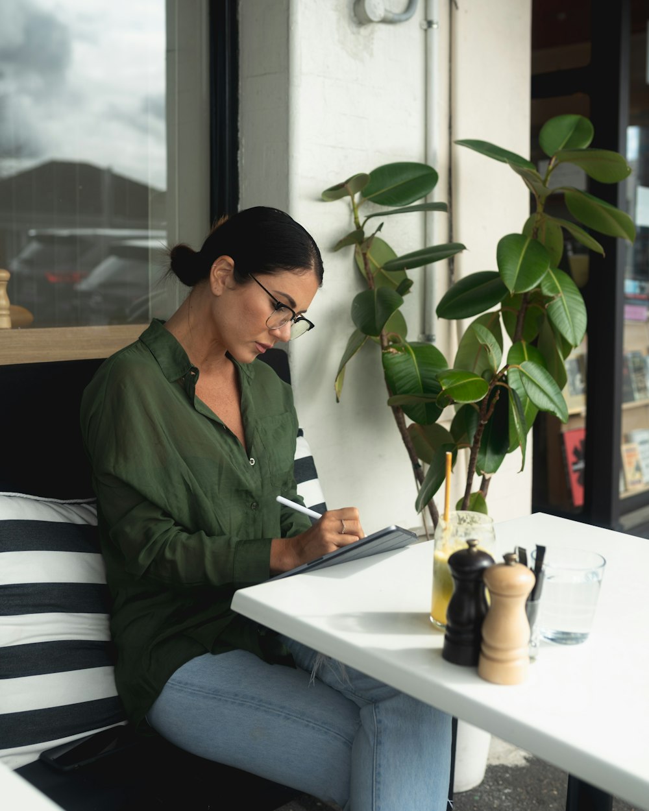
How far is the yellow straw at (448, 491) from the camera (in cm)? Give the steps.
Edge pixels: (449, 451), (446, 523)
Physical size: about 10.0 cm
Size in pixels = sqrt((449 - 446)^2 + (523 - 451)^2) = 72 px
Focal length: about 900 px
Distance = focal length * physical size / size in pixels = 900 * 10.0 / 72 = 125.0 cm
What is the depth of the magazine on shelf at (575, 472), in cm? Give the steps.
Edge pixels: (574, 428), (574, 507)
Physical size: about 36.8 cm
Size in pixels = 507 - 428 = 79 px
Distance = focal length * physical size / size in pixels = 900 * 36.8 / 79 = 419.2 cm
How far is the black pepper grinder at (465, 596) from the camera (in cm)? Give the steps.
Edge pixels: (475, 540), (457, 665)
Physical size: about 15.5 cm
Size in pixels = sqrt((475 - 457)^2 + (665 - 540)^2) = 126 px
Distance = focal length * physical size / size in pixels = 900 * 15.5 / 126 = 110.7 cm
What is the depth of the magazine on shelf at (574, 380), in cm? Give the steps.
Edge pixels: (576, 354), (575, 413)
Physical size: about 26.8 cm
Size in pixels = sqrt((576 - 575)^2 + (413 - 354)^2) = 59 px
Distance = focal length * physical size / size in pixels = 900 * 26.8 / 59 = 408.8 cm
